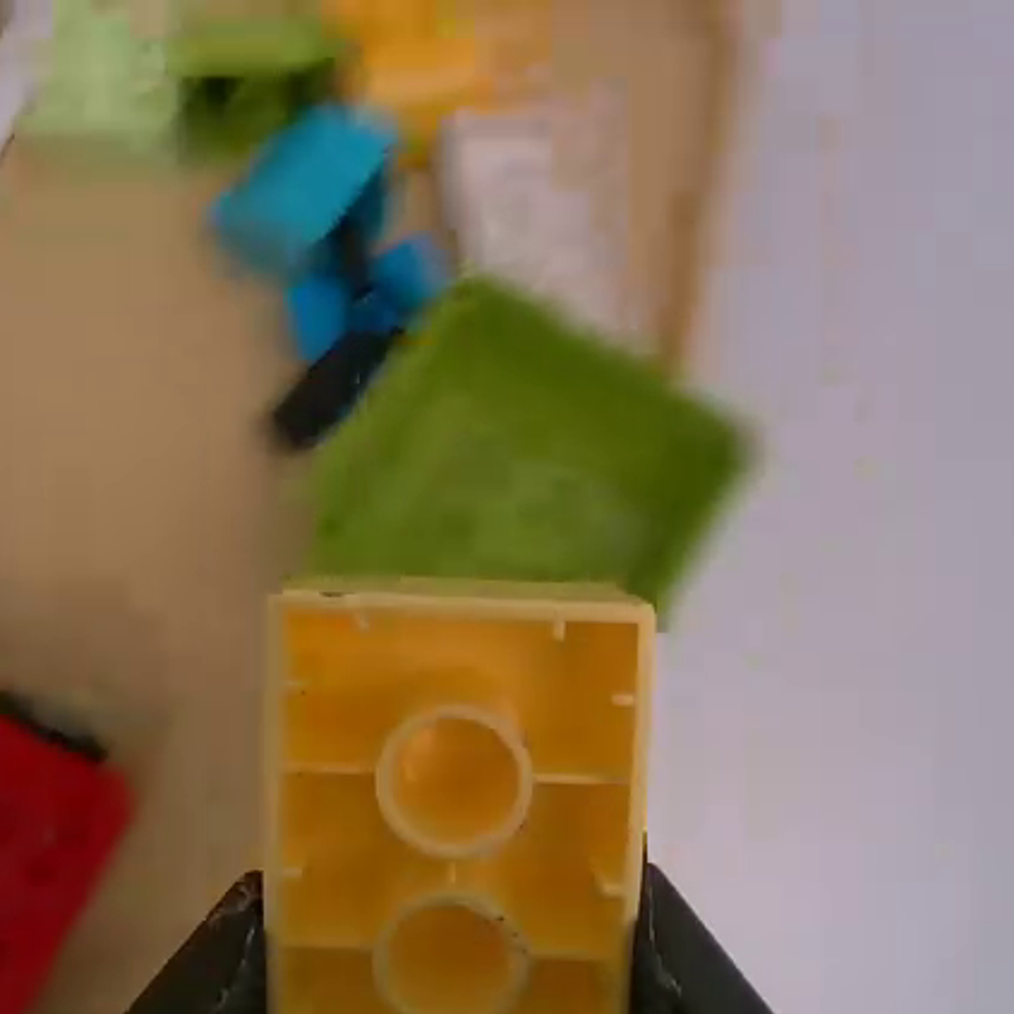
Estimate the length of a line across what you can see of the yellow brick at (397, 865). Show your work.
True size ≈ 3.3 cm
Opposite edges: (265, 862), (641, 872)
Size in the image = √((641 − 265)² + (872 − 862)²) = 376 px
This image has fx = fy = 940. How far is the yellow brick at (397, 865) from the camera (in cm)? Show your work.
Distance from the camera = focal length × true size ÷ size in the image = 940 × 3.3 ÷ 376 = 8.2 cm
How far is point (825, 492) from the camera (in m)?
0.21
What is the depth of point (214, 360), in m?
0.21
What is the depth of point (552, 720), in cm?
8.5
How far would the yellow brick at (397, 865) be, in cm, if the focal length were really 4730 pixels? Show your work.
Distance from the camera = focal length × true size ÷ size in the image = 4730 × 3.3 ÷ 376 = 41.5 cm
